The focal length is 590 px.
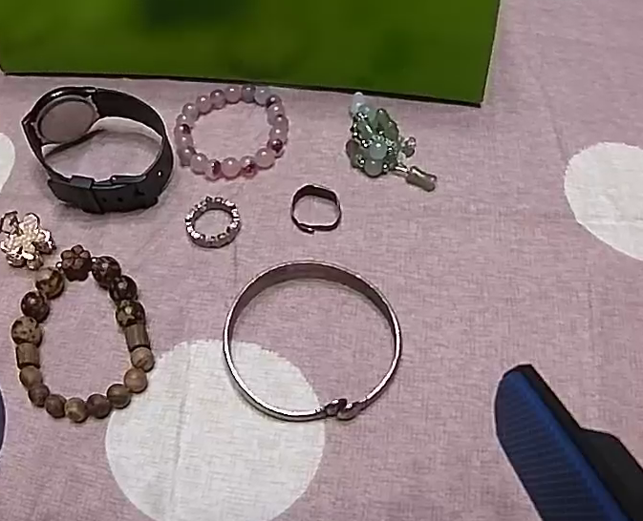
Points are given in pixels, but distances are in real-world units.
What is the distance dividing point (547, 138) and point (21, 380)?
24.7cm

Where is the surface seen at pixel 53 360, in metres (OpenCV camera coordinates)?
(-0.099, 0.039, 0.201)

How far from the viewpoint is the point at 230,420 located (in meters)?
0.190

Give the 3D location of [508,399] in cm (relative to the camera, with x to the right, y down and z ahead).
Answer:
(3.8, 2.8, 11.1)

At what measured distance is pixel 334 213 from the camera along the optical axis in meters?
0.238

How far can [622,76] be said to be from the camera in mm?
286

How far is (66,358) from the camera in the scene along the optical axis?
20.2cm

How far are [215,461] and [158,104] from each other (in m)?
0.180

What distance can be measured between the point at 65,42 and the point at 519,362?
10.52 inches

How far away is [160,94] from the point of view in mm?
282

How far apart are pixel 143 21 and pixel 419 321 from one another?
0.189 m

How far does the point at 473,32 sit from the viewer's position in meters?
0.237

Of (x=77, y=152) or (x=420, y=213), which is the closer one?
(x=420, y=213)

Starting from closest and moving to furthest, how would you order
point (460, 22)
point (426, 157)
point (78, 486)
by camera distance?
point (78, 486) → point (460, 22) → point (426, 157)

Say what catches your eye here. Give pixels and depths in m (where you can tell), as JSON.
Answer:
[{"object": "open green box", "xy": [243, 21], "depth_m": 0.252}, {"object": "green charm", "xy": [386, 145], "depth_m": 0.242}, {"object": "pale purple bead bracelet", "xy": [230, 140]}, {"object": "silver bangle", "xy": [311, 342]}, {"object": "brown wooden bead bracelet", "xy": [85, 342]}]

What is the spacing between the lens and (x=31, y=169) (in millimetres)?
257

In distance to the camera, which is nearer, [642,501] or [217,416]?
[642,501]

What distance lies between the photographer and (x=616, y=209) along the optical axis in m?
0.235
